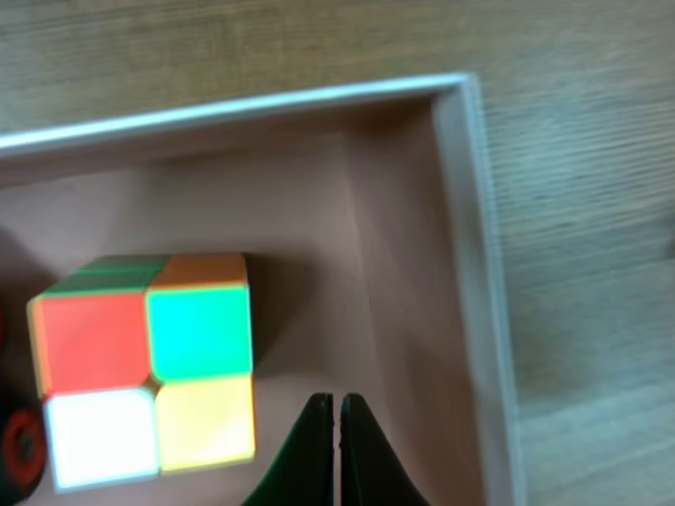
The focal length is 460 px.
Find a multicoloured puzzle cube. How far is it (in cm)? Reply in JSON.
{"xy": [141, 338], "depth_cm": 11.2}
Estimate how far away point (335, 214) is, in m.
0.173
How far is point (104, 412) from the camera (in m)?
0.113
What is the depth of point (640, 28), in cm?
19.4
